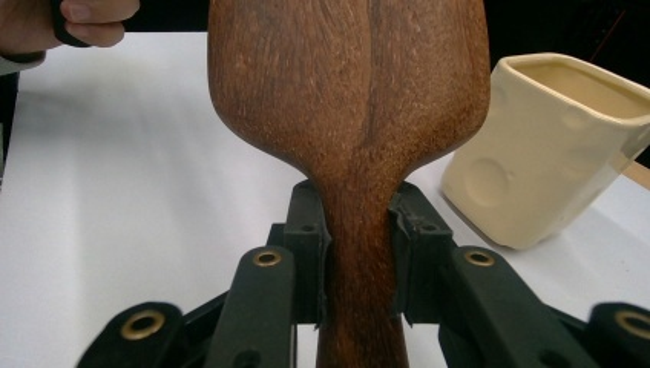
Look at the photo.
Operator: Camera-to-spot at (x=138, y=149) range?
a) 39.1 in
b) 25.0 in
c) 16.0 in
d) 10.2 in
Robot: d)
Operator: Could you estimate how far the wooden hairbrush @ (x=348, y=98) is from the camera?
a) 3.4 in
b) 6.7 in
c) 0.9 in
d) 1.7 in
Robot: a)
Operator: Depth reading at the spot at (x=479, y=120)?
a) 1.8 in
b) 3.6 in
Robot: b)
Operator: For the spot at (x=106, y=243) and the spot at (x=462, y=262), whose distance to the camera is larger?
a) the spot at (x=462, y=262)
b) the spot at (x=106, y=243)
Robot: b)
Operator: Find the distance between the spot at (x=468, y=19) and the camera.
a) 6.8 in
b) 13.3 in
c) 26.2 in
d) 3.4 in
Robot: d)
